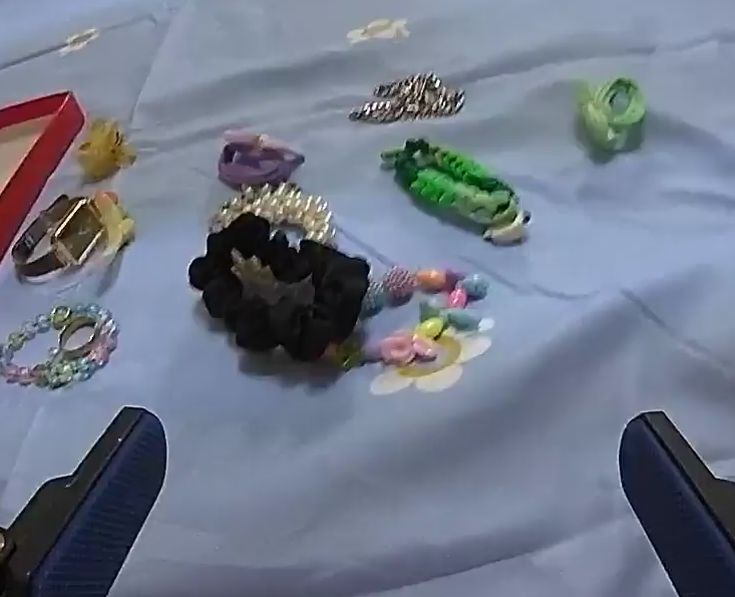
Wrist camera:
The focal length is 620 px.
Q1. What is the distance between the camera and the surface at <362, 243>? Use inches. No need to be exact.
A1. 12

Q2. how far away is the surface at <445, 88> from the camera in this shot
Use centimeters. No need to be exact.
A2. 39

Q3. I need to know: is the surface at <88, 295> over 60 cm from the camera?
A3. no

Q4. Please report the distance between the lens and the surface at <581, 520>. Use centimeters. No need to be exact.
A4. 19

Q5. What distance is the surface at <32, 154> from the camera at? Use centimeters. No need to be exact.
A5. 35

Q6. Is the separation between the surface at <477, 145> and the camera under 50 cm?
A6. yes

